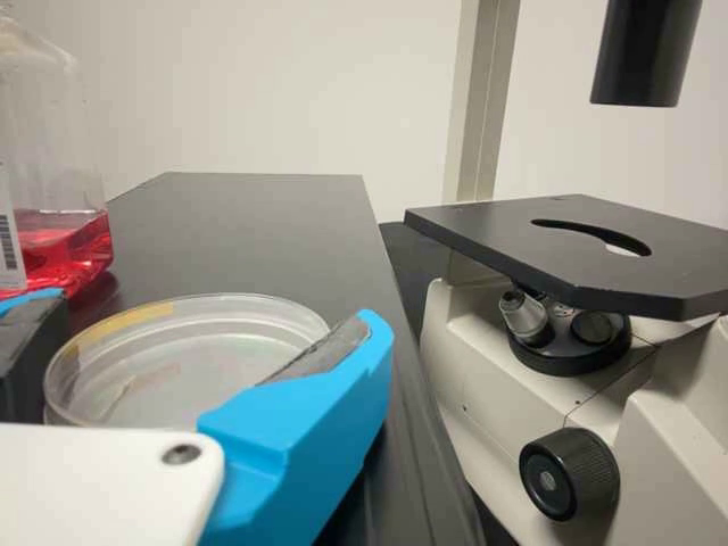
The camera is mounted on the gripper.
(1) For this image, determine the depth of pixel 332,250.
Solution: About 34.5 centimetres
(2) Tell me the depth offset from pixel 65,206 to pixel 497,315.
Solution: About 13.1 centimetres
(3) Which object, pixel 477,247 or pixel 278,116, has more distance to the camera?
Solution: Pixel 278,116
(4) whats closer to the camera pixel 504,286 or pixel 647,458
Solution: Pixel 647,458
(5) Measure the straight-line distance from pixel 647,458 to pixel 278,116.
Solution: About 94.1 centimetres
